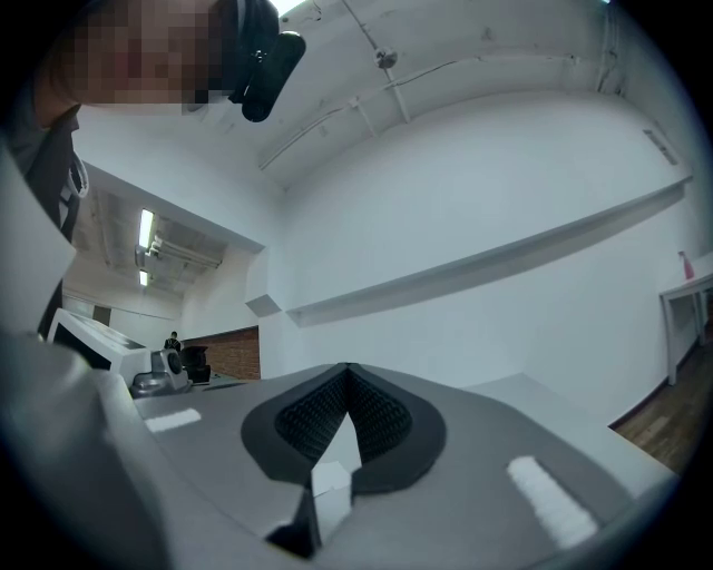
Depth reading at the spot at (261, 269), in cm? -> about 151 cm
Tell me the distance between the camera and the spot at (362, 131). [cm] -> about 146 cm
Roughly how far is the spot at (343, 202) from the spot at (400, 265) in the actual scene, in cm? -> about 83 cm
